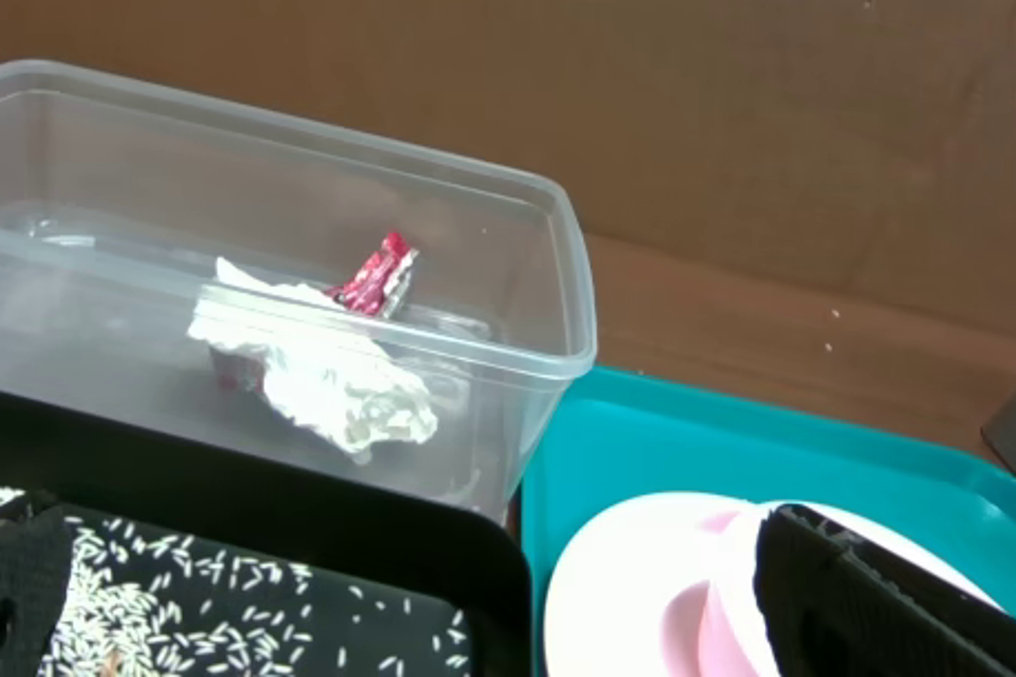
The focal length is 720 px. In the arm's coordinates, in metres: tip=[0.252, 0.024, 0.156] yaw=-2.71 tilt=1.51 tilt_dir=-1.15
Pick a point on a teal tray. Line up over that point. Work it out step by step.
Teal tray: pixel (644, 436)
Going straight down, the gripper lands: below the image
Offset right in the image ~ 0.162 m
Offset up in the image ~ 0.235 m
Image right, in the arm's axes = (cos(yaw), sin(yaw)) = (cos(-2.71), sin(-2.71)) = (-0.908, -0.418)
Image up, in the arm's axes = (-sin(yaw), cos(yaw)) = (0.418, -0.908)
Move = offset right * image right + offset up * image up = 0.162 * (-0.908, -0.418) + 0.235 * (0.418, -0.908) = (-0.049, -0.281) m
Target = tip + move = (0.252, 0.024) + (-0.049, -0.281) = (0.203, -0.257) m
Length of the move = sqrt((-0.049)**2 + (-0.281)**2) = 0.285 m
Lined up to begin with (within 0.02 m)? 0.285 >= 0.02, so no
